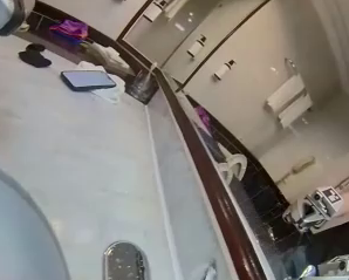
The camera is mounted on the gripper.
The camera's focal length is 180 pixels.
> What's the depth of the surface at (248, 167) in this frame?
around 1.669 m
> So how far away from us is the surface at (84, 171) in this picture?
around 0.276 m
> farther from camera: the surface at (46, 112) than the surface at (163, 145)? Return a boolean.
false
